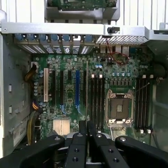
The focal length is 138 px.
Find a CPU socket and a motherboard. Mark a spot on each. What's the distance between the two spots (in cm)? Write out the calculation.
CPU socket: pixel (118, 109), depth ≈ 37.4 cm
Motherboard: pixel (96, 95), depth ≈ 36.9 cm
Offset in the image plane ≈ 7.3 cm
Depth offset = 37.4 − 36.9 = 0.5 cm
Straight-line distance = √(offset in the image plane² + depth offset²) = √(7.3² + 0.5²) = 7.3 cm
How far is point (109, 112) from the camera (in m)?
0.375
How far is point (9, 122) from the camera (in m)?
0.242
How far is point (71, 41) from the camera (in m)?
0.254
